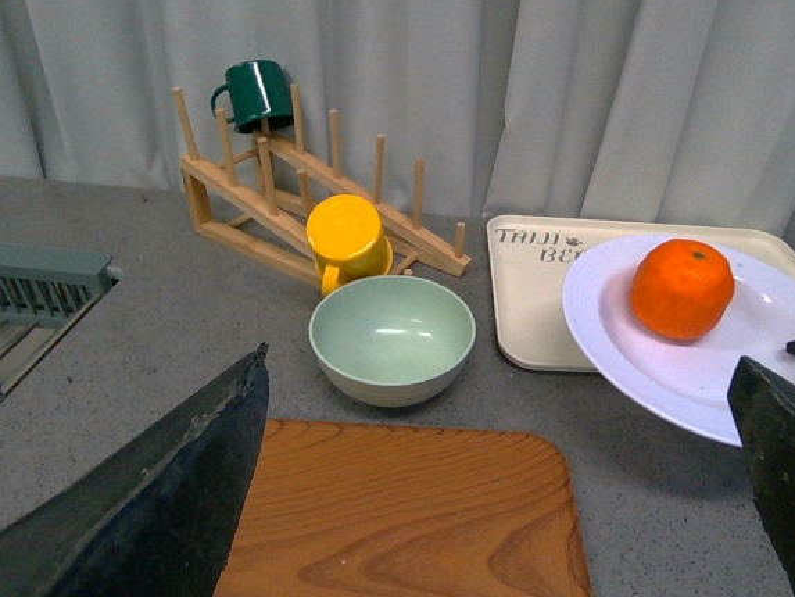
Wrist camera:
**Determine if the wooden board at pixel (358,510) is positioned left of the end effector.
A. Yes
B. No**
A

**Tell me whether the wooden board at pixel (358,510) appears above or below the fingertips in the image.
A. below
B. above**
A

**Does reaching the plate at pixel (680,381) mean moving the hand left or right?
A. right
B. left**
A

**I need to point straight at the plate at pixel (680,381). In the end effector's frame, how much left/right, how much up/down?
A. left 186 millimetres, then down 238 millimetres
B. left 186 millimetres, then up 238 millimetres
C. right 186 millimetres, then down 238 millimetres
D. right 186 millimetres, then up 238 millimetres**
C

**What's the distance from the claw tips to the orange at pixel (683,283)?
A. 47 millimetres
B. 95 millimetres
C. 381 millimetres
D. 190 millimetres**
C

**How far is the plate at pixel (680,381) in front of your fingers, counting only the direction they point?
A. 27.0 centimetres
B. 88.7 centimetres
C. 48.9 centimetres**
A

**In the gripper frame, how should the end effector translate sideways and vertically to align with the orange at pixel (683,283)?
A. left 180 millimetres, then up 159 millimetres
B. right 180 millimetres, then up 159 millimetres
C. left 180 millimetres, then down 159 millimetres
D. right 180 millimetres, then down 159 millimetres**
D

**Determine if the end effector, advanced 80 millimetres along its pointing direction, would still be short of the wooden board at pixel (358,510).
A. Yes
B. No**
A

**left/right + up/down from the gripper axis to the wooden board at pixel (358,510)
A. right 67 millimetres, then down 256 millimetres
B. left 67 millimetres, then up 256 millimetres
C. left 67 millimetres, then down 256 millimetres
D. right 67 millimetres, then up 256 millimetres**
C

